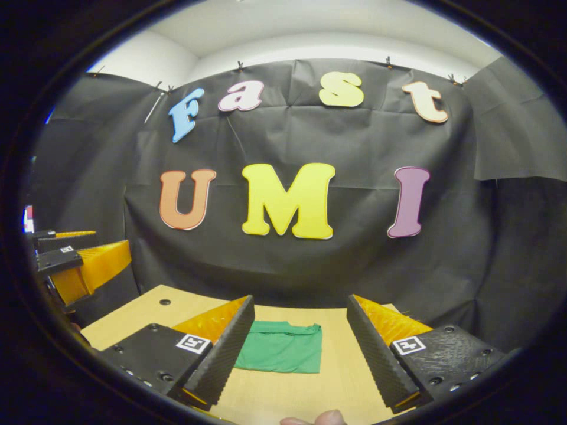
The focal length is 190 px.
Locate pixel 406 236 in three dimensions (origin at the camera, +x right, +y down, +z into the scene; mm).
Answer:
(477, 104, 619)

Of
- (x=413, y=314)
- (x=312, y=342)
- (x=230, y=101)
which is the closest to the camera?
(x=312, y=342)

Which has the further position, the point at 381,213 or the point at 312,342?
the point at 381,213

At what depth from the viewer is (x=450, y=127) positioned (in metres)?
0.529

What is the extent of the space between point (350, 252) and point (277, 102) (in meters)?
0.777

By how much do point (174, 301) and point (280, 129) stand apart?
3.004ft

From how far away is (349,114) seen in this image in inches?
25.80

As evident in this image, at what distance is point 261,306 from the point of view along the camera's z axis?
68.5cm

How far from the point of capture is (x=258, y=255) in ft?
2.348

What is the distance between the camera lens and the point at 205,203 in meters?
0.748

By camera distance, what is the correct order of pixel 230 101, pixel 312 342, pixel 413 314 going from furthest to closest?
pixel 230 101, pixel 413 314, pixel 312 342

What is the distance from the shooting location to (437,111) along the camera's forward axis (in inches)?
21.71

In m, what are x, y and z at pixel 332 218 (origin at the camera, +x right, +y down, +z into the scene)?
(0.178, 0.025, 0.668)

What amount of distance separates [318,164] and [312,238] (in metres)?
0.312

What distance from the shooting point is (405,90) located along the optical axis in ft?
1.939

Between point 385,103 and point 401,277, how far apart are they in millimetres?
875

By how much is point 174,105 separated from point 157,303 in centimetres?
115.1

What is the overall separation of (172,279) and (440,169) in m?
1.388

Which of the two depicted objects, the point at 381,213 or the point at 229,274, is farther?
the point at 229,274

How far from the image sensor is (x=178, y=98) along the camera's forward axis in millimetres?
798

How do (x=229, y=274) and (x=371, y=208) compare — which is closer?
(x=371, y=208)

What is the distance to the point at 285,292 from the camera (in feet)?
2.324

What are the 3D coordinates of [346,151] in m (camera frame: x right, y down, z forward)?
(0.236, -0.264, 0.658)
